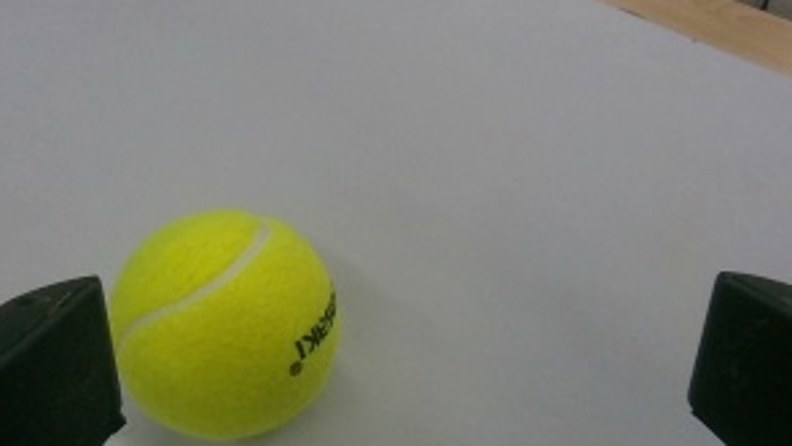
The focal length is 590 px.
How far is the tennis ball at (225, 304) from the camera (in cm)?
16.0
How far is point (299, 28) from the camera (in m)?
0.323
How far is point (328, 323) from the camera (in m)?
0.165
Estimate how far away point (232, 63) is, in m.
0.304
